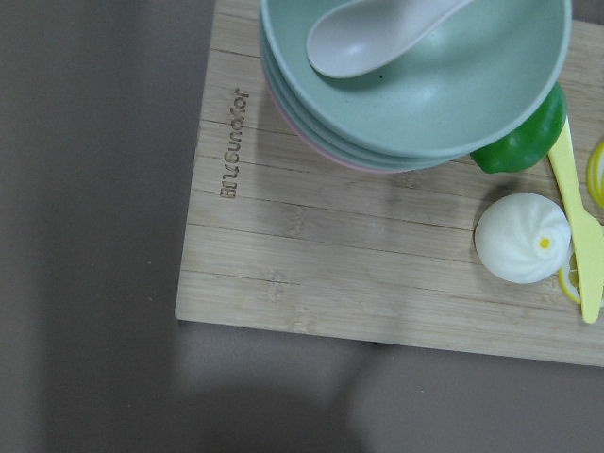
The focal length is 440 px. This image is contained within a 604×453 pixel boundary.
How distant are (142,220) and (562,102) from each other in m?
0.274

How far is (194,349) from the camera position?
30.7 centimetres

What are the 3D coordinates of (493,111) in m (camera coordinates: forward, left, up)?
(0.200, -0.087, 0.052)

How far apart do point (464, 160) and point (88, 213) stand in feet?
0.847

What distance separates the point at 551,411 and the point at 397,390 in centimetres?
12.4

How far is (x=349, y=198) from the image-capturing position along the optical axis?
0.961 feet

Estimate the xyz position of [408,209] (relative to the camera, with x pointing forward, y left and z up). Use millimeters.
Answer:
(297, -72, 10)

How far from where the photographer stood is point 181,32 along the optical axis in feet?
0.956

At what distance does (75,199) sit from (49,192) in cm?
1.8

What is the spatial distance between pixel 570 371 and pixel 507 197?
0.156 metres

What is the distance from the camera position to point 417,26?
213 mm

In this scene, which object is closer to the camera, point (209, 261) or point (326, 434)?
point (209, 261)

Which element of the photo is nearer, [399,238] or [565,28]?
[565,28]

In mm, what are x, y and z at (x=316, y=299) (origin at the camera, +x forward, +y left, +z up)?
(296, -9, -51)

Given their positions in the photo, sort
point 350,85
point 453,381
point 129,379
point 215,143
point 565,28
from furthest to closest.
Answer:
point 453,381, point 129,379, point 215,143, point 350,85, point 565,28

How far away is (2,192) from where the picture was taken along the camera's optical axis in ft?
0.945

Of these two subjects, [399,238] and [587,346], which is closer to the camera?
[399,238]

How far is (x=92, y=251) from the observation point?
0.972 ft

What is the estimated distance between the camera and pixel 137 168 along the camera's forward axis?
0.295 meters

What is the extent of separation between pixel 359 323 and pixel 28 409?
0.236m

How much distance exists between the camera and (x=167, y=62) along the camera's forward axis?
29.2 cm

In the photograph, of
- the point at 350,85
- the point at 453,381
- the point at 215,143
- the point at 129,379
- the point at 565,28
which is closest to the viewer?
the point at 565,28

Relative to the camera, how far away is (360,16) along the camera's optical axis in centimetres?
21.8
